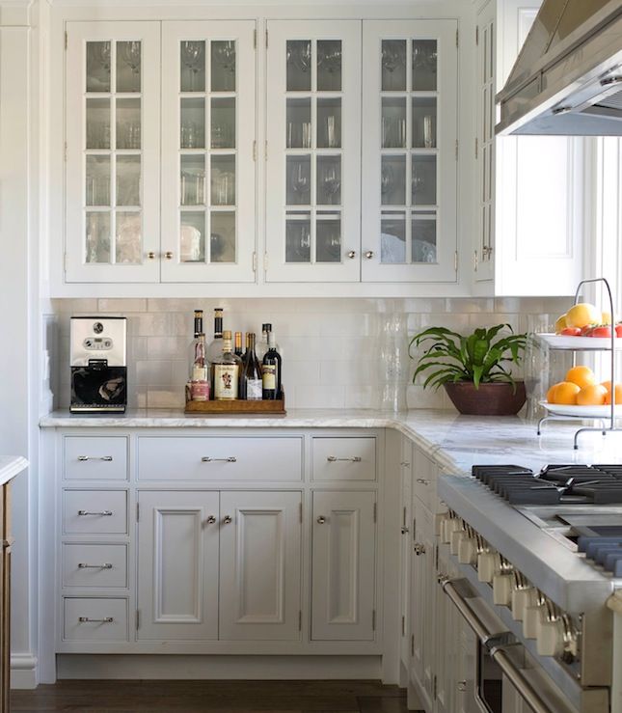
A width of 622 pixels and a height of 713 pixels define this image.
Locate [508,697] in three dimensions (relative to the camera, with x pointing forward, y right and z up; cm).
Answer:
(184, 36, -63)

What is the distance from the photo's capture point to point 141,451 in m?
3.69

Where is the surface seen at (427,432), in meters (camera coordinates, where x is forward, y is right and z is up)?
(3.24, 0.38, -0.25)

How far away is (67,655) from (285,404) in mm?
1299

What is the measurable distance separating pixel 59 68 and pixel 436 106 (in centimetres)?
145

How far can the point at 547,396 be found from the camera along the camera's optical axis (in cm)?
310

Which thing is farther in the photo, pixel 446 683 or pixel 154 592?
pixel 154 592

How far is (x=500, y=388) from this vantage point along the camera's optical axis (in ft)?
12.6

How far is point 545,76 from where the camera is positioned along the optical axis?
2.12 metres

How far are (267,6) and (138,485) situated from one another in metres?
1.88

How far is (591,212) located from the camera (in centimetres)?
353

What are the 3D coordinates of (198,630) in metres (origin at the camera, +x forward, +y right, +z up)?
(3.71, -0.42, -1.02)

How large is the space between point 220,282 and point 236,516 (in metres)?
0.89

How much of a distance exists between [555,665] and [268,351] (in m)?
2.66

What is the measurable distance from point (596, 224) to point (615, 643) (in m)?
2.42

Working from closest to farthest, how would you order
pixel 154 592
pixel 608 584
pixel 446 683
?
pixel 608 584 → pixel 446 683 → pixel 154 592

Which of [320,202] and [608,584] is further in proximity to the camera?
[320,202]

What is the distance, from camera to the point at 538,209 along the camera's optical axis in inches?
140

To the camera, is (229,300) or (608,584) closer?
(608,584)

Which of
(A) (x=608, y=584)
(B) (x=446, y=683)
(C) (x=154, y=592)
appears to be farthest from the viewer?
(C) (x=154, y=592)

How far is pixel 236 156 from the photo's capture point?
151 inches

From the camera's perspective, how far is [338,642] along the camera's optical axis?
12.2 feet

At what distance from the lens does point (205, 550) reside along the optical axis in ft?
12.1
